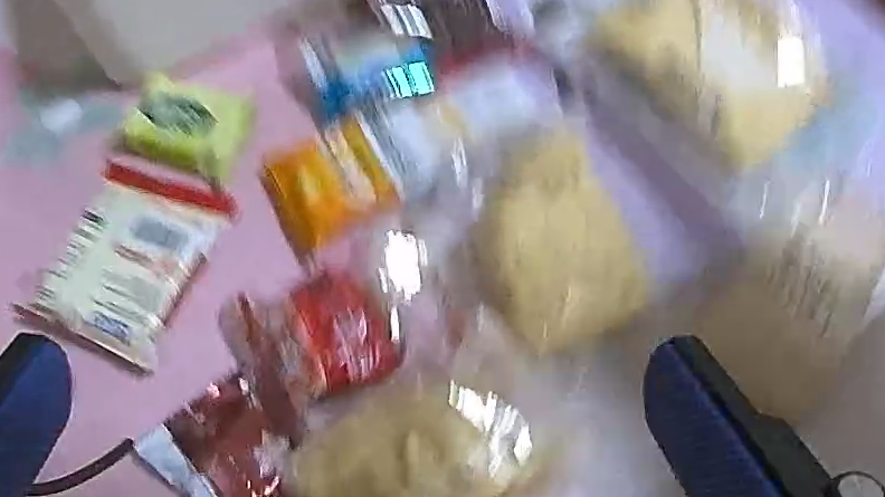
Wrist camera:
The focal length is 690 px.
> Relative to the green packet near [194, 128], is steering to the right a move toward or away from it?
Away from.
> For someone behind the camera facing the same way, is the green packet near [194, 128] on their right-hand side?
No.
